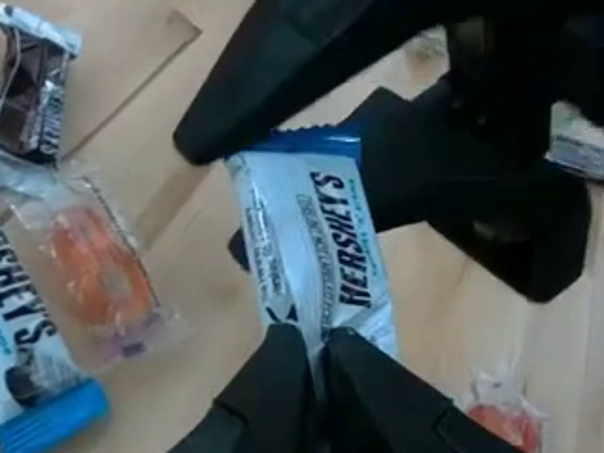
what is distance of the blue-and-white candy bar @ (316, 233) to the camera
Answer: about 11.5 cm
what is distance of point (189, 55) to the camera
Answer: about 28.0 cm
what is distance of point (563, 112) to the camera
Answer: about 43.2 cm
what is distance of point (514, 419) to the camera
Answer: about 25.0 cm
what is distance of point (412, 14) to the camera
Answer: about 12.3 cm
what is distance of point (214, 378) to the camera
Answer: about 21.4 cm
